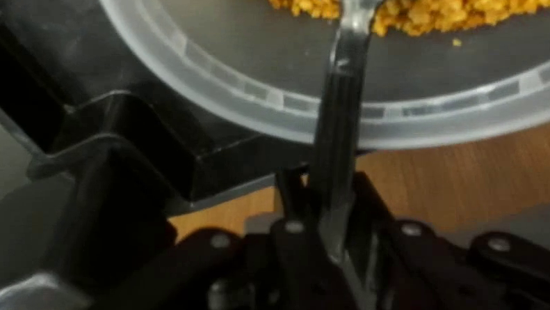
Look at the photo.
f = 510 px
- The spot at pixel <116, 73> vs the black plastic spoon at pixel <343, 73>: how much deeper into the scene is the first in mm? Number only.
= 39
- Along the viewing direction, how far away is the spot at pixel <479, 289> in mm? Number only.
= 100
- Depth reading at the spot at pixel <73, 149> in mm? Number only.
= 168
